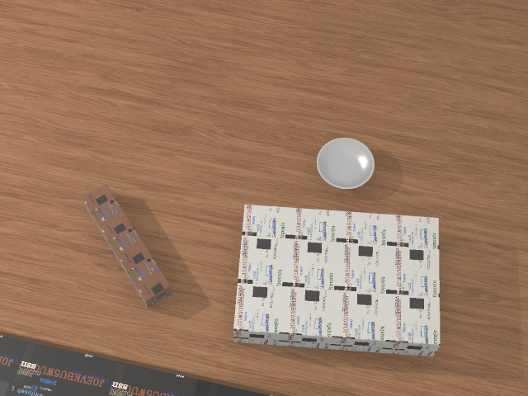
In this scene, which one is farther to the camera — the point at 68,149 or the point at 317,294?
the point at 68,149

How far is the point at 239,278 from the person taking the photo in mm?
1338

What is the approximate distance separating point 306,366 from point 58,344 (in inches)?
14.76

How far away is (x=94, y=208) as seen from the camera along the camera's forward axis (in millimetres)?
1413

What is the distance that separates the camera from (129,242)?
1389mm

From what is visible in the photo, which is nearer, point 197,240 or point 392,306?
point 392,306

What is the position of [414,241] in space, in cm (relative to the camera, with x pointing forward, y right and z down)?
(136.7, 22.9, 6.6)

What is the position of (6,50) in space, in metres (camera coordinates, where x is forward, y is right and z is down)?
(1.582, -0.454, -0.259)

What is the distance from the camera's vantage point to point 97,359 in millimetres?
2226

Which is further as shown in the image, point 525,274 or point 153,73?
point 153,73

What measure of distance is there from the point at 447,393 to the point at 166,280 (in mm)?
452

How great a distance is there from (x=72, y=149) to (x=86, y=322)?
0.997ft

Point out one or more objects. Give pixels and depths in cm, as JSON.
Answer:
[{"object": "bowl", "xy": [345, 163], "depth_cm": 148.8}]

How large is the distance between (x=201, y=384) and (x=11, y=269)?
2.955ft

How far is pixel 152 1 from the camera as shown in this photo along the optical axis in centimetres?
163.2

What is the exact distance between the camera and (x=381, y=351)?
1.349m

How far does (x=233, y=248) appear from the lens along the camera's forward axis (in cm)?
142.5

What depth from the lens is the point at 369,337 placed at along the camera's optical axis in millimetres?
1301
